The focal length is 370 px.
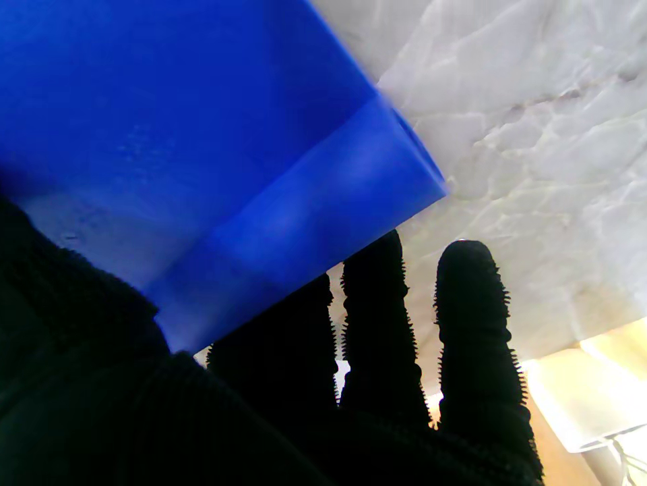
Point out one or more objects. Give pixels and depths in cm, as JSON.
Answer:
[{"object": "scraper", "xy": [152, 134], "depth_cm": 8.0}]

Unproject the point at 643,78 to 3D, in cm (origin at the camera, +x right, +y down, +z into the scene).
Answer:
(9.3, -4.8, 10.7)

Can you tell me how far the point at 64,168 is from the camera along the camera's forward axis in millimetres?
80

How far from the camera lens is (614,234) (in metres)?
0.182

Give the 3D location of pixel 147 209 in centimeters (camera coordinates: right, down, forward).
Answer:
(-4.5, -0.9, 9.4)

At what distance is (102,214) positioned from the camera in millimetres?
91

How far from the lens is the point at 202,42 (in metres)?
0.068

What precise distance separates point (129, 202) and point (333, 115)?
55 millimetres

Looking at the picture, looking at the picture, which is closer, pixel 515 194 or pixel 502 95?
pixel 502 95

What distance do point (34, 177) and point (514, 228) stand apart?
16.1cm

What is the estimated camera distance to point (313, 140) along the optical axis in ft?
0.297

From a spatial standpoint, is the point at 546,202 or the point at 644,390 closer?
the point at 546,202

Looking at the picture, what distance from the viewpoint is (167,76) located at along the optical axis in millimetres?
71

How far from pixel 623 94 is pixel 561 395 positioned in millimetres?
292

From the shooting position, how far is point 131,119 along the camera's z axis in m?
0.076

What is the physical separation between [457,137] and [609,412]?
1.023ft

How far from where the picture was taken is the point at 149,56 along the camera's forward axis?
0.068m
